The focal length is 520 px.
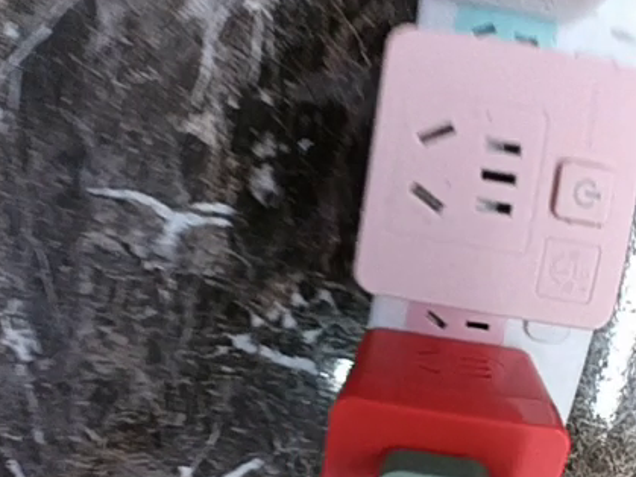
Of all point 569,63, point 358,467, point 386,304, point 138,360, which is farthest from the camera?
point 138,360

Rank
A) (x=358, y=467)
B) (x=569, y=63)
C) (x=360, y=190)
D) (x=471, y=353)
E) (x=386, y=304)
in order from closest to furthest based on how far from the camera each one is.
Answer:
1. (x=569, y=63)
2. (x=358, y=467)
3. (x=471, y=353)
4. (x=386, y=304)
5. (x=360, y=190)

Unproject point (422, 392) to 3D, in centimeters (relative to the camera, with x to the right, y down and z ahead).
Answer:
(2.6, 3.8, 12.3)

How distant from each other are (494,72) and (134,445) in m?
0.23

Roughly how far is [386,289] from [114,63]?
0.558 ft

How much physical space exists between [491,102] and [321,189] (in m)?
0.11

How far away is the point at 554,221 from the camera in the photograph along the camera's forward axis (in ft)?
0.33

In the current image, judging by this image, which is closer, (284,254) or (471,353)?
(471,353)

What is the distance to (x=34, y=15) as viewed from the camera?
0.22 metres

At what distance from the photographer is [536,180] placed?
0.10 metres

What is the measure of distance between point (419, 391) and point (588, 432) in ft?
0.40

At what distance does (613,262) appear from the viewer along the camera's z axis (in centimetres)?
10.0

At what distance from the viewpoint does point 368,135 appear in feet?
0.64

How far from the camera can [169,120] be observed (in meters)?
0.21

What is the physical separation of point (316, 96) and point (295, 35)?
0.03m

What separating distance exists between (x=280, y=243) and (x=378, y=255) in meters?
0.10

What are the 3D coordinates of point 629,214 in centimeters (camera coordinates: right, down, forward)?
(6.6, -0.6, 9.8)

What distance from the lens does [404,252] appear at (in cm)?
11.0

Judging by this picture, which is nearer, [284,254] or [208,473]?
[284,254]

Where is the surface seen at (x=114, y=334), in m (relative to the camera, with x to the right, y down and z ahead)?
(-0.095, 0.044, 0.228)

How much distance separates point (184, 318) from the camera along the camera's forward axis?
0.22 m

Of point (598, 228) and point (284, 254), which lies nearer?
point (598, 228)

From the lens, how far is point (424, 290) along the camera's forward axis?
0.360 ft
